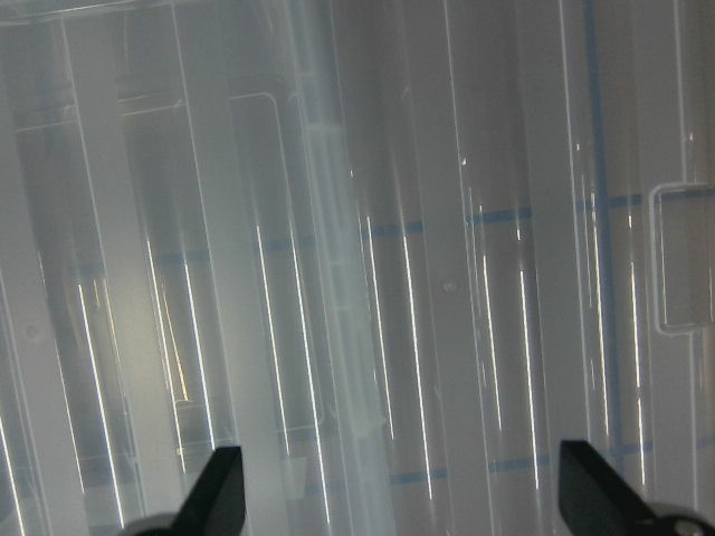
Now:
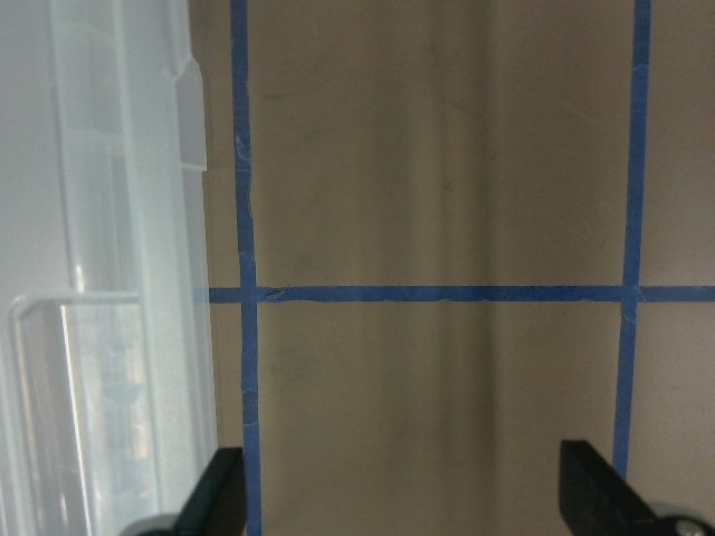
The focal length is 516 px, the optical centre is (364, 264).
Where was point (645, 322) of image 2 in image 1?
[615, 222]
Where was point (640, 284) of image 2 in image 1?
[609, 196]
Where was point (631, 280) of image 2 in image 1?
[603, 195]
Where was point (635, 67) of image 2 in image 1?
[588, 51]
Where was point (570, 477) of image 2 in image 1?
on the gripper
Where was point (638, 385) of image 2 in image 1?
[616, 266]
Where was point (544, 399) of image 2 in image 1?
[554, 283]
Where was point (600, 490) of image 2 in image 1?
on the gripper
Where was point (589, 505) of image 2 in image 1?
on the gripper
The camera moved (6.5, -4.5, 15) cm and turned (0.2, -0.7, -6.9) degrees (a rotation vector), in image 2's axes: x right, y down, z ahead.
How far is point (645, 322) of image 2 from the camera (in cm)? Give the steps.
Same point in image 1: (615, 222)
Lens distortion: small
Without the rotation = (615, 222) rotated by (-0.2, 0.7, 6.9) degrees = (626, 255)
Disparity in y = 255 - 322 = -67 px
Pixels from centre = 255 - 264 = -9 px
Depth = (focal length * move down - pixels from centre * move ahead) / disparity = (516 * (-4.5) - (-9) * 15) / (-67) = (-2322 - (-135)) / (-67) = -2187 / (-67) = 32.6 cm
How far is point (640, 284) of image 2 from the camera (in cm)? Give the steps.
Same point in image 1: (609, 196)
Lens distortion: small
Without the rotation = (609, 196) rotated by (-0.2, 0.7, 6.9) degrees = (623, 228)
Disparity in y = 228 - 284 = -56 px
Pixels from centre = 228 - 264 = -36 px
Depth = (focal length * move down - pixels from centre * move ahead) / disparity = (516 * (-4.5) - (-36) * 15) / (-56) = (-2322 - (-540)) / (-56) = -1782 / (-56) = 31.8 cm
